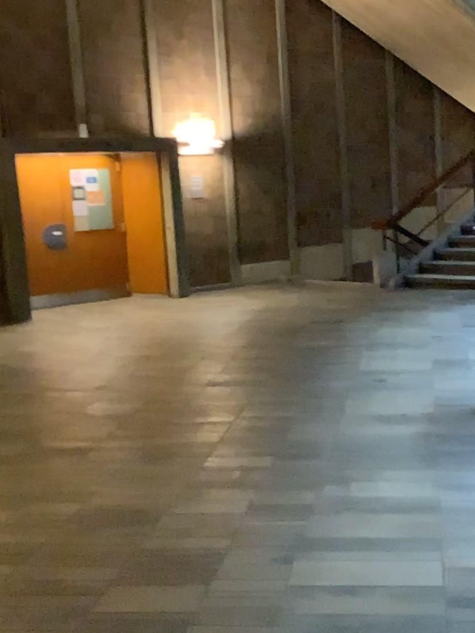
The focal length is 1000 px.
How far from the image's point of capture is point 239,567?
4.02 metres

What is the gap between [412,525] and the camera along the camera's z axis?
4.36 meters

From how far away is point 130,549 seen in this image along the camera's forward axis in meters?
4.30

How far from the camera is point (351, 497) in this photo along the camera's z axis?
4785 millimetres
